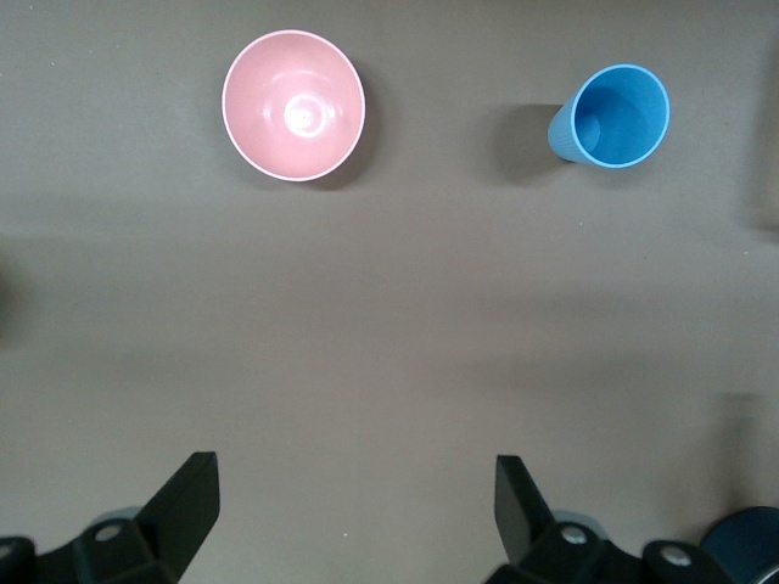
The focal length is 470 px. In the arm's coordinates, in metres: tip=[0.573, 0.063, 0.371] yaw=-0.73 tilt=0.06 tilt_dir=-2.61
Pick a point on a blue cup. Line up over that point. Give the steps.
Blue cup: pixel (612, 124)
Where the gripper would land: (385, 288)
Error right in the picture: about 0.232 m
Error up in the picture: about 0.168 m
Picture right, in the arm's axes = (cos(yaw), sin(yaw)) = (cos(-0.73), sin(-0.73)) = (0.745, -0.667)
Picture up, in the arm's axes = (-sin(yaw), cos(yaw)) = (0.667, 0.745)
Move = error right * picture right + error up * picture up = 0.232 * (0.745, -0.667) + 0.168 * (0.667, 0.745) = (0.285, -0.030) m
New position = tip + move = (0.573, 0.063) + (0.285, -0.030) = (0.858, 0.033) m
Distance to move = sqrt(0.285^2 + (-0.030)^2) = 0.287 m
Lined up to begin with (within 0.02 m)? 0.287 >= 0.02, so no
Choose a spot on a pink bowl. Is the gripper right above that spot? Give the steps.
Pink bowl: pixel (293, 97)
Where the gripper would land: (385, 288)
Error right in the picture: about -0.090 m
Error up in the picture: about 0.203 m
Picture right, in the arm's axes = (cos(yaw), sin(yaw)) = (cos(-0.73), sin(-0.73)) = (0.745, -0.667)
Picture up, in the arm's axes = (-sin(yaw), cos(yaw)) = (0.667, 0.745)
Move = error right * picture right + error up * picture up = -0.090 * (0.745, -0.667) + 0.203 * (0.667, 0.745) = (0.068, 0.211) m
New position = tip + move = (0.573, 0.063) + (0.068, 0.211) = (0.641, 0.274) m
Distance to move = sqrt(0.068^2 + 0.211^2) = 0.222 m
Lined up (within 0.02 m)? 0.222 >= 0.02, so no
